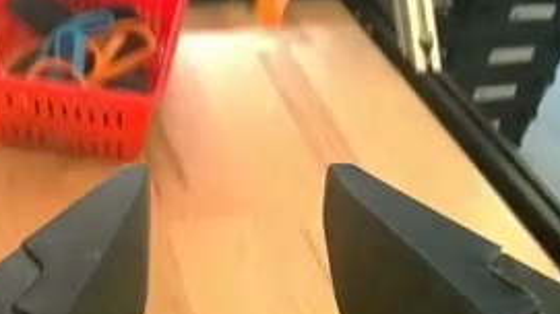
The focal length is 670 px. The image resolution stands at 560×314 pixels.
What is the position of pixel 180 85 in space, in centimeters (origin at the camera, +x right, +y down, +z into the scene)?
(-6.4, -4.5, 42.0)

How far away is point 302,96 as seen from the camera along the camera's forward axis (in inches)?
17.03

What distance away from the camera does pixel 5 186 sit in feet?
1.082

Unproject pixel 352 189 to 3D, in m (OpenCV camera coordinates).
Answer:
(0.010, 0.004, 0.099)

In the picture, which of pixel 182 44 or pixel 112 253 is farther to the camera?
pixel 182 44

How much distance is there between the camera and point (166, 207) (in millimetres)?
342

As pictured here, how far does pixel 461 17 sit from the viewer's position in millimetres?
590

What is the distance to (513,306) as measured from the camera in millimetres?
69

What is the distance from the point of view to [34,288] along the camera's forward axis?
0.209 ft

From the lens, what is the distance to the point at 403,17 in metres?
0.477

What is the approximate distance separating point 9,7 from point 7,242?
0.482 feet

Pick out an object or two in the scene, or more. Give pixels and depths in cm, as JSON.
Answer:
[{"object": "red basket", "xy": [63, 52], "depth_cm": 37.1}]

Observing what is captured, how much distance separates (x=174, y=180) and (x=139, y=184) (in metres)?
0.265

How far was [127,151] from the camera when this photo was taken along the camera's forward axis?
0.351m

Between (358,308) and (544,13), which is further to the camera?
(544,13)

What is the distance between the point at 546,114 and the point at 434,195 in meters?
1.676

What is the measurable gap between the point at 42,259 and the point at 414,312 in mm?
42

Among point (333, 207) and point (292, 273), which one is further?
point (292, 273)
